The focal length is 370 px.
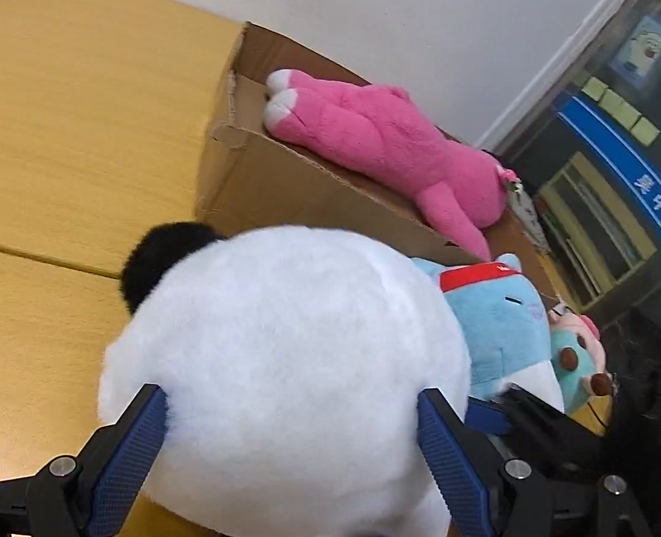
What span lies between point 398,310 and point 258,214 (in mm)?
140

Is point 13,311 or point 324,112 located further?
point 324,112

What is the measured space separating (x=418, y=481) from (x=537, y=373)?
0.499 ft

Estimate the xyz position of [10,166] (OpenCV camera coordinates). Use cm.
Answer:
(-22.4, -7.8, 18.5)

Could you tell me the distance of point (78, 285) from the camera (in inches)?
7.02

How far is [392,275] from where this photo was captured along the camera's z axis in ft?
0.44

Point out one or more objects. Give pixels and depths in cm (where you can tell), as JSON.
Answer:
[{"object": "blue plush", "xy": [501, 330], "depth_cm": 22.8}, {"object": "black ear", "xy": [165, 258]}, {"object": "pink plush", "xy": [380, 142], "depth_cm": 39.8}, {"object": "cardboard box", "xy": [288, 184], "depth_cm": 22.3}, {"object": "small pink-and-teal plush", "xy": [580, 361], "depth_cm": 33.6}]

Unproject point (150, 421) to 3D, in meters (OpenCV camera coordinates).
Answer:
(-0.051, 0.044, 0.092)

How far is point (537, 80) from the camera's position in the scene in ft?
3.14

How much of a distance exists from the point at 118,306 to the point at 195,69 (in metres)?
0.38

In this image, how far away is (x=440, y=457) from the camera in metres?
0.09

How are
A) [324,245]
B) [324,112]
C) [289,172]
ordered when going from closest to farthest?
[324,245] < [289,172] < [324,112]

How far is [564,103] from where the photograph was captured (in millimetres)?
985

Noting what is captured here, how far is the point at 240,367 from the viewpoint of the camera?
0.356ft

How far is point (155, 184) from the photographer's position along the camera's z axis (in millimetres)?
260

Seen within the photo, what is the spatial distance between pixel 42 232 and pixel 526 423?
0.30m

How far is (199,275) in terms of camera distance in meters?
0.12

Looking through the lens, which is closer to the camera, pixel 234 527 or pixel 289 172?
pixel 234 527
